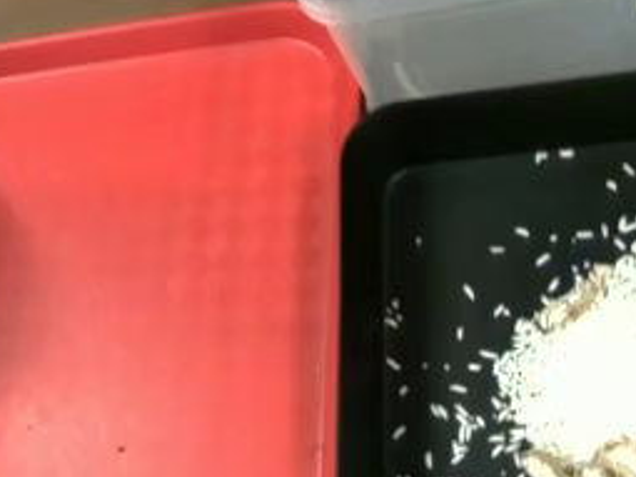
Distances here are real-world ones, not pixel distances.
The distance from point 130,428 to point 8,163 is 6.7 in.
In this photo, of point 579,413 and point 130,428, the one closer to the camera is point 579,413.
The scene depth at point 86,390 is 14.7 in.
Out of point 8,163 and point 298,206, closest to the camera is point 298,206.
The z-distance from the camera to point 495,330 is 13.0 in.
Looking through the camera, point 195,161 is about 15.9 in away.
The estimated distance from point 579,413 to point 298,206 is 6.1 in.
